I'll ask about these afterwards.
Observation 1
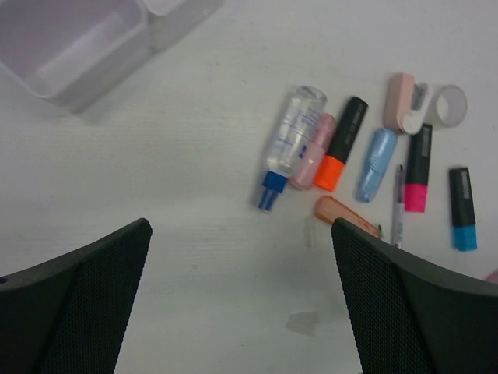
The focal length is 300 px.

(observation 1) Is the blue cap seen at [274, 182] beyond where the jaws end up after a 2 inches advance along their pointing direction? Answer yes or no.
yes
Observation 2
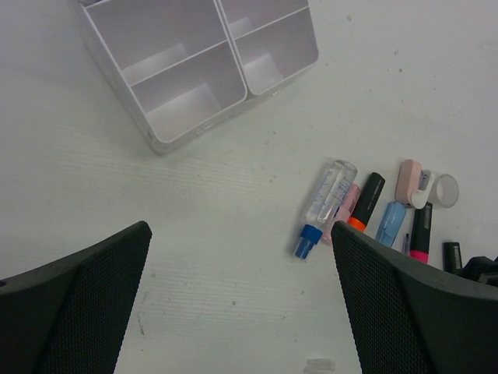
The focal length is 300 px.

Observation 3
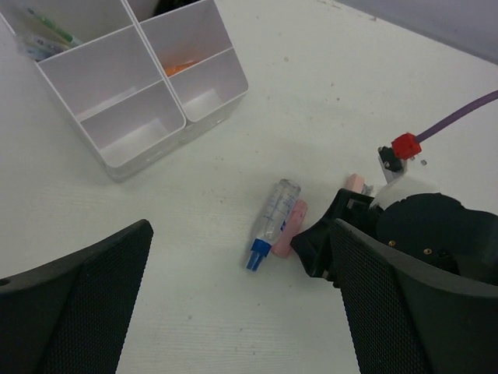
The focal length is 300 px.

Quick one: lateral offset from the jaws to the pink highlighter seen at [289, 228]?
2.3 inches right
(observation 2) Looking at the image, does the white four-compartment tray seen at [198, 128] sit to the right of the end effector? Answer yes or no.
no
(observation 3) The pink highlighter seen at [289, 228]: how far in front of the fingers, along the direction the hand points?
6.0 inches
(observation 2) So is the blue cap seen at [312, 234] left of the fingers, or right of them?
right
